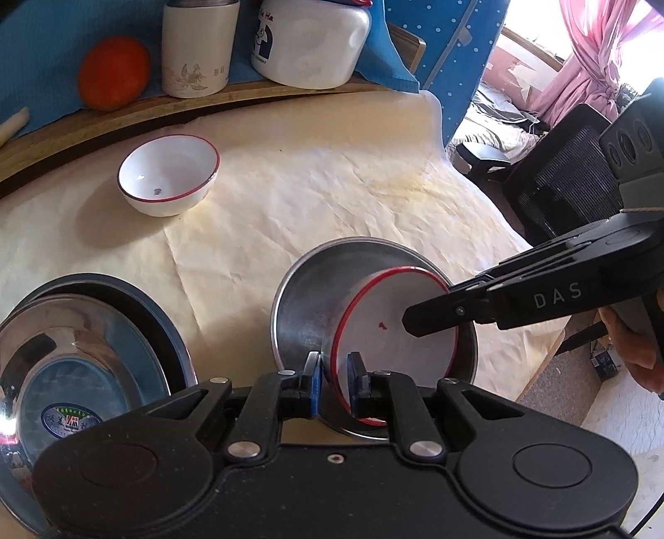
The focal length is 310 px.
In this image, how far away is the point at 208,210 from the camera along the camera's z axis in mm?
239

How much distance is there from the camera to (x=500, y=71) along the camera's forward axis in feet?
5.640

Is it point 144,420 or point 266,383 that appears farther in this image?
point 266,383

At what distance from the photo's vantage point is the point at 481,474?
0.159ft

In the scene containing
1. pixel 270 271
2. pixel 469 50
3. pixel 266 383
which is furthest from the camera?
pixel 469 50

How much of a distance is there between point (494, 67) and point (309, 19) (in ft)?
8.079

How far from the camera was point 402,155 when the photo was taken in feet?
1.158

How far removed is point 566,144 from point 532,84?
66.57 inches

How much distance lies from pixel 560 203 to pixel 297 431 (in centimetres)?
92.8

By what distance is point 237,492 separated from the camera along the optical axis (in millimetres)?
46

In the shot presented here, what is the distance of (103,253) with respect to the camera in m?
0.191

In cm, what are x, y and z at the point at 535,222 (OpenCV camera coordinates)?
(61.9, -19.4, 80.4)

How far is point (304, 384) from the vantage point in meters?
0.107

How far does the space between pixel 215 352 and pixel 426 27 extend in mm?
520

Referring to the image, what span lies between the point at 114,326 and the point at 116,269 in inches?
2.38

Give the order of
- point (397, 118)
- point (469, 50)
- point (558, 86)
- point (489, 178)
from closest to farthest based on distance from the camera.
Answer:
1. point (397, 118)
2. point (469, 50)
3. point (489, 178)
4. point (558, 86)

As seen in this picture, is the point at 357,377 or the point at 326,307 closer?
the point at 357,377

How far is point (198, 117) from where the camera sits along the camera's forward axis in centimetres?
26.8

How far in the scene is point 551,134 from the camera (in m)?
0.649

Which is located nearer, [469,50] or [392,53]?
[392,53]

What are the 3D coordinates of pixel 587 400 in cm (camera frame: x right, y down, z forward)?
(124.8, 57.3, 107.4)

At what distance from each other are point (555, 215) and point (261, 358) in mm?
922

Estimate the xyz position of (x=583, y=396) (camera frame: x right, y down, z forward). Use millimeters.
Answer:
(1211, 545, 1079)
